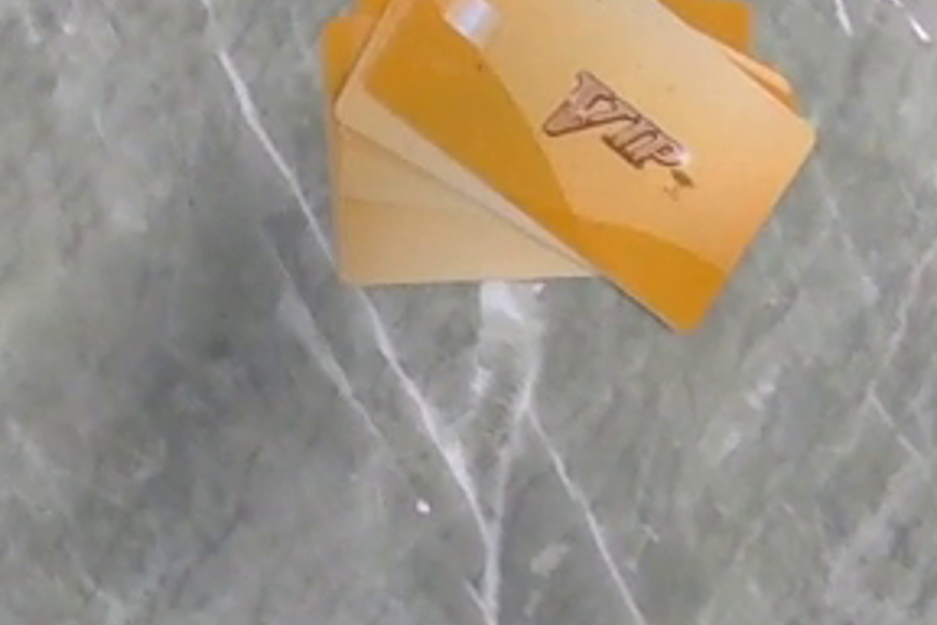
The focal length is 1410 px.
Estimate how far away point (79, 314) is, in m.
0.276
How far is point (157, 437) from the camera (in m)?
0.280
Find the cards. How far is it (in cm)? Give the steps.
Pixel: (587, 99)
Opposite edges: (322, 70), (812, 139)
Size in the image = √((812 − 322)² + (139 − 70)²) = 495 px
Physical size ≈ 10.7 cm
Distance from the camera = focal length × physical size / size in the image = 1410 × 10.7 / 495 = 30.5 cm
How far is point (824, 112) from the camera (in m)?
0.311
